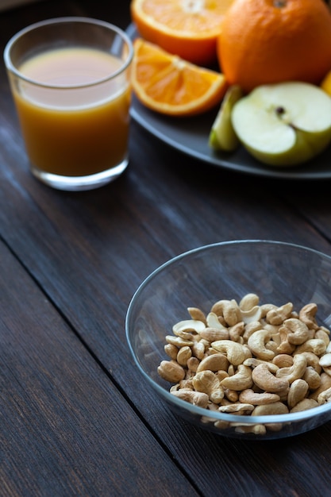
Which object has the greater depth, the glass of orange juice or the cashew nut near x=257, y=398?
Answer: the glass of orange juice
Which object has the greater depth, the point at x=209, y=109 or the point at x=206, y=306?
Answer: the point at x=209, y=109
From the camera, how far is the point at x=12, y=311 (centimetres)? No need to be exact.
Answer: 60 centimetres
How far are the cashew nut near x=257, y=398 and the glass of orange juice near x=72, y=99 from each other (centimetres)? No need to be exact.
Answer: 23 centimetres
